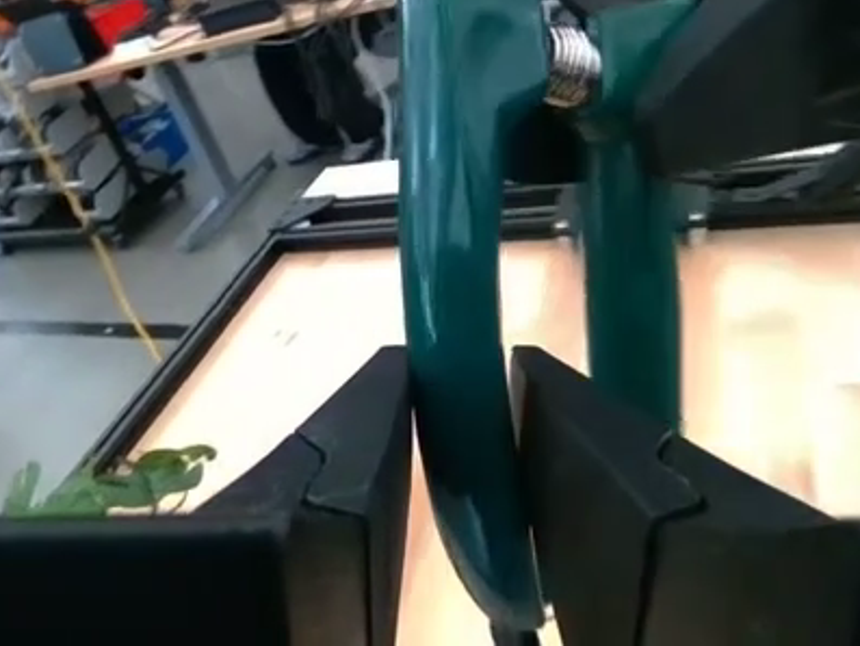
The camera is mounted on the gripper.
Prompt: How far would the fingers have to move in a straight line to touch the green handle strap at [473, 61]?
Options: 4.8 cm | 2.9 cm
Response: 4.8 cm

